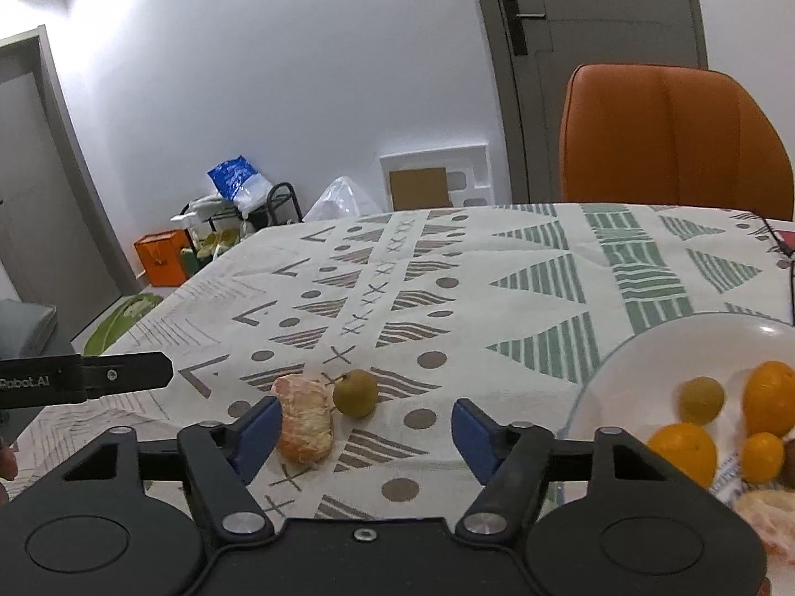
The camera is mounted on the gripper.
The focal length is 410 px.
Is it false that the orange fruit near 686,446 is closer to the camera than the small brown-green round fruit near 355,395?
no
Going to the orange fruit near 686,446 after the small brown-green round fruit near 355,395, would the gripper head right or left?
right
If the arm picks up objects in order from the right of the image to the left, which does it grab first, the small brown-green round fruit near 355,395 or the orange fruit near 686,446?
the orange fruit
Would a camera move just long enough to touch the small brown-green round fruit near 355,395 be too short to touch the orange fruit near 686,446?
no
